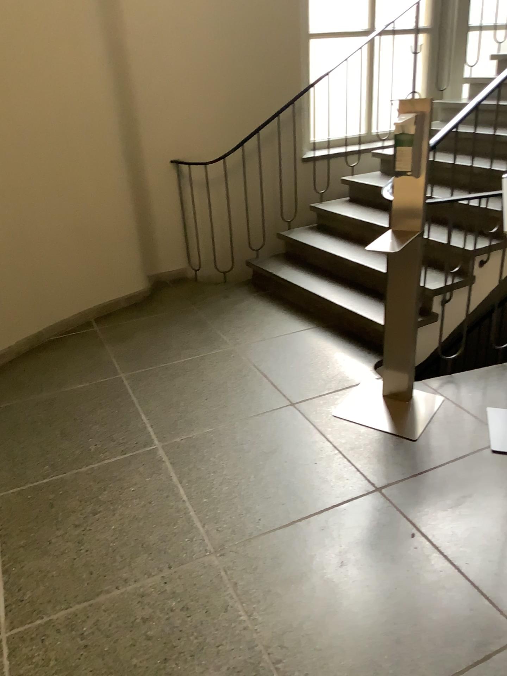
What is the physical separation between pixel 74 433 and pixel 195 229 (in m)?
2.27

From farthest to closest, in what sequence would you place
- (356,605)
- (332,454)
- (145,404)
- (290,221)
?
1. (290,221)
2. (145,404)
3. (332,454)
4. (356,605)

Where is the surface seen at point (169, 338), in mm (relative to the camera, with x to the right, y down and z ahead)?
(-524, 46, 3514)

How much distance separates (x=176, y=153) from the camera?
4.18 metres

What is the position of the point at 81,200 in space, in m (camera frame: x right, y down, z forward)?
(-1.10, -0.84, 3.60)

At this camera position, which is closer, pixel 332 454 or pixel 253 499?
pixel 253 499

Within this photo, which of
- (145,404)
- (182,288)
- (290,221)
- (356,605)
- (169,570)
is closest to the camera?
(356,605)

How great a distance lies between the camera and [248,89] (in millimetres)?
4270

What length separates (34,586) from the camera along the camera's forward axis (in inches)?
71.5

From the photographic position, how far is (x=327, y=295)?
3535mm

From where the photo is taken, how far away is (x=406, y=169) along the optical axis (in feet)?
7.50

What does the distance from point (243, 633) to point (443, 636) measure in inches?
22.6

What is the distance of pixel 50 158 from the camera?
11.0ft

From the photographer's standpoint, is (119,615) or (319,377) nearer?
(119,615)

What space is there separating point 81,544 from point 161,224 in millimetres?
2802

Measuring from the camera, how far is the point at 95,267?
381cm

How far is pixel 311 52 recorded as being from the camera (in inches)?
180

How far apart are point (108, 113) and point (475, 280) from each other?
251 centimetres

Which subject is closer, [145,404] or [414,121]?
[414,121]

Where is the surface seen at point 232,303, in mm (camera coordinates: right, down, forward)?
(-143, -192, 3998)

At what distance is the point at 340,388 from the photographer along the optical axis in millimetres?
2857

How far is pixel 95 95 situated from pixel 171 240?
4.00ft

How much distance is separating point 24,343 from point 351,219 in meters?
2.43
